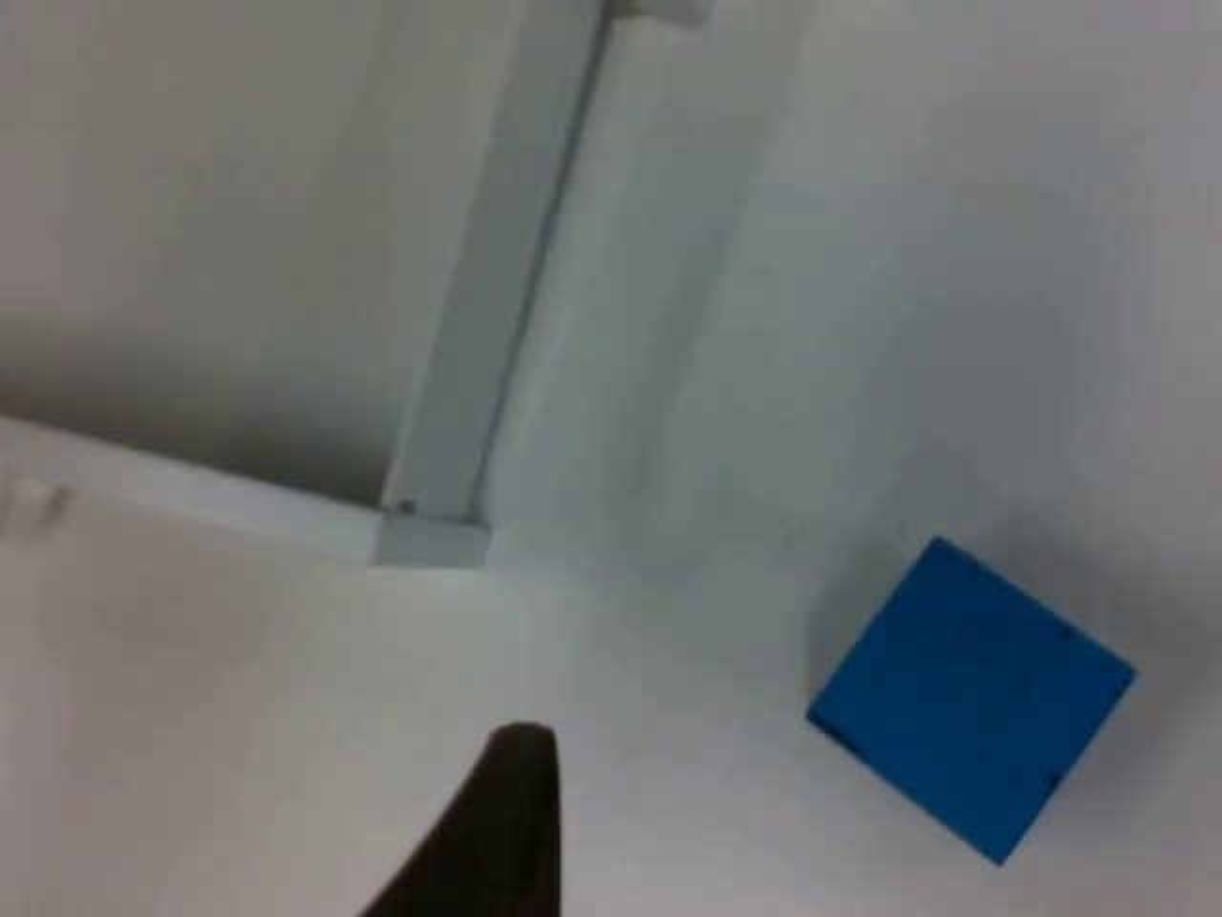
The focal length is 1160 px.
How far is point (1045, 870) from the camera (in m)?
0.28
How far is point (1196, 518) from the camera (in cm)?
28.8
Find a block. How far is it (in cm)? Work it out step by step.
Location: (969, 698)
Endpoints: (900, 790), (1037, 601)
Apparent size = sqrt((1037 - 900)**2 + (790 - 601)**2) = 233 px
Physical size ~ 5.0 cm
Distance from the camera = focal length * physical size / apparent size = 1160 * 5.0 / 233 = 24.9 cm
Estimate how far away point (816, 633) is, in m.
0.30
